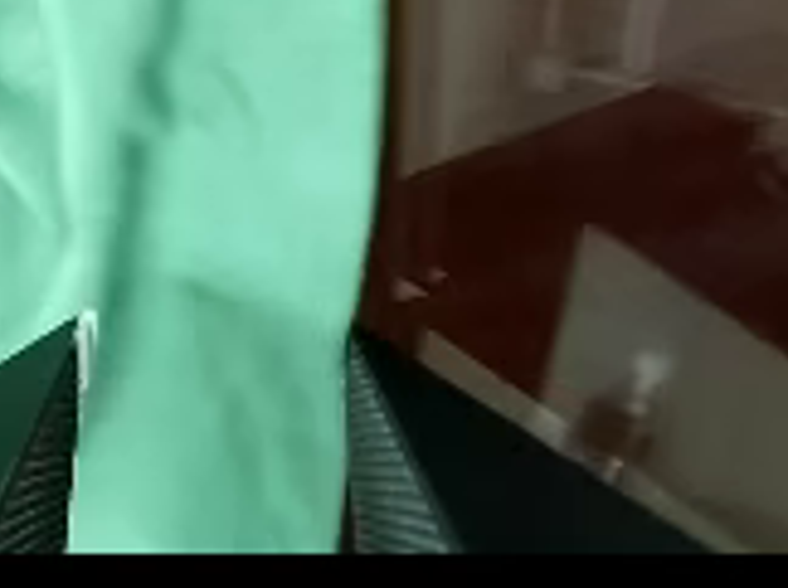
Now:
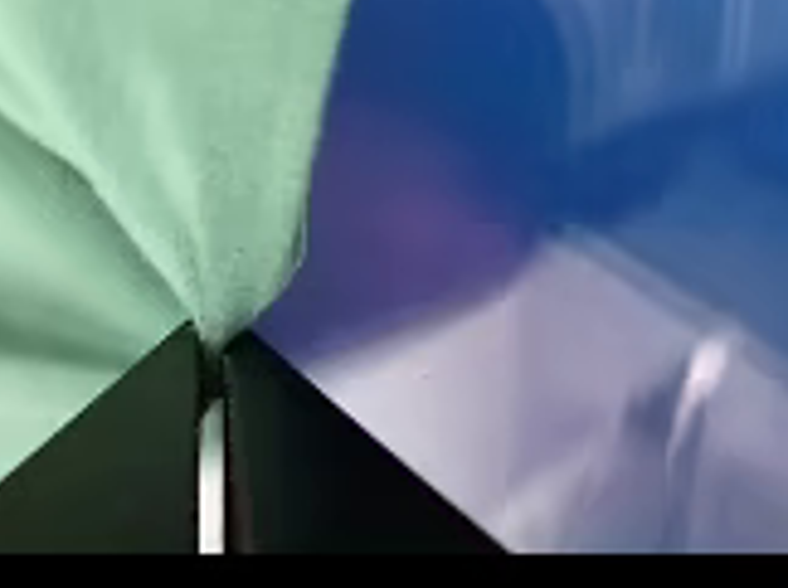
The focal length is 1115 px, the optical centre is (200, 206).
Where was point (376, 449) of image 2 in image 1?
on the gripper
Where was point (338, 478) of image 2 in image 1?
on the gripper
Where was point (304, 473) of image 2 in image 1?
on the gripper
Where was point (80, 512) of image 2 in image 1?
on the gripper
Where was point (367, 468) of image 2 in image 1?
on the gripper
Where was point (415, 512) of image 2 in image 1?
on the gripper
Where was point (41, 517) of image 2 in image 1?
on the gripper
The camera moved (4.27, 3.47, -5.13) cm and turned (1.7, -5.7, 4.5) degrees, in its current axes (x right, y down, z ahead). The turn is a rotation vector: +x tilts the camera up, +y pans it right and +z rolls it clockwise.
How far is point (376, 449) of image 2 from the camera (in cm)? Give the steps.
In image 1: it moves with the camera, so can't triangulate
Depth: about 14.7 cm
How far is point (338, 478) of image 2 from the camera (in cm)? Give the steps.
In image 1: it moves with the camera, so can't triangulate
Depth: about 13.7 cm
